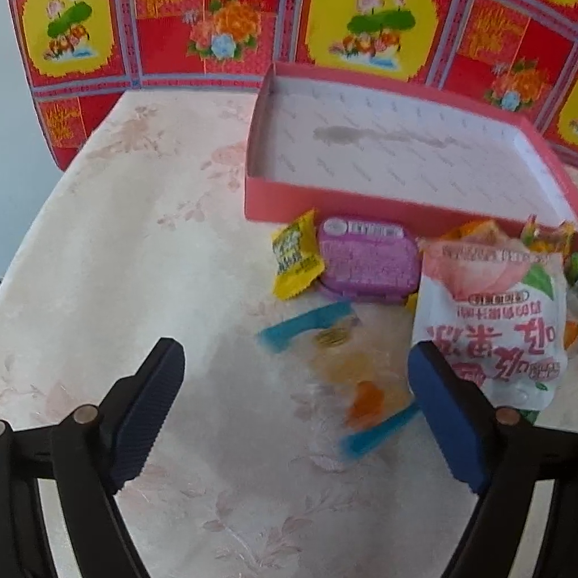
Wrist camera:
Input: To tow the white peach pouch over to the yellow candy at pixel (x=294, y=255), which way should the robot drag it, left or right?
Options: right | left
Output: left
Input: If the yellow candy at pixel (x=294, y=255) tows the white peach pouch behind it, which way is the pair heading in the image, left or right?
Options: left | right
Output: left
